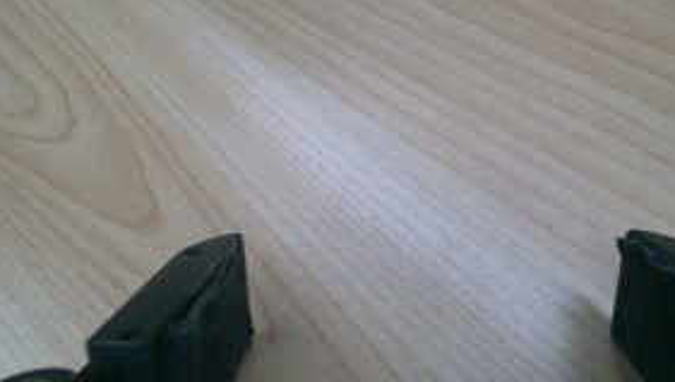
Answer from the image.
With the surface at x=584, y=291 set to zero depth, the surface at x=44, y=94 sits at 0.04 metres.
With the surface at x=404, y=344 set to zero depth, the surface at x=402, y=147 sits at 0.03 metres.
With the surface at x=301, y=219 set to zero depth, the surface at x=395, y=78 sits at 0.02 metres.
The real-world distance between the surface at x=44, y=94 and the surface at x=301, y=219 is approximately 0.08 metres.
